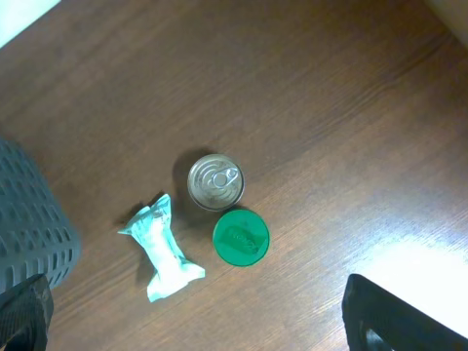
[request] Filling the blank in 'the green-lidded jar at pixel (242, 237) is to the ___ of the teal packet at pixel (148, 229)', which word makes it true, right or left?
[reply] right
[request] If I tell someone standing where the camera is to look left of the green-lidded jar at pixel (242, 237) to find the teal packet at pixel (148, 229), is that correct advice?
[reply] yes
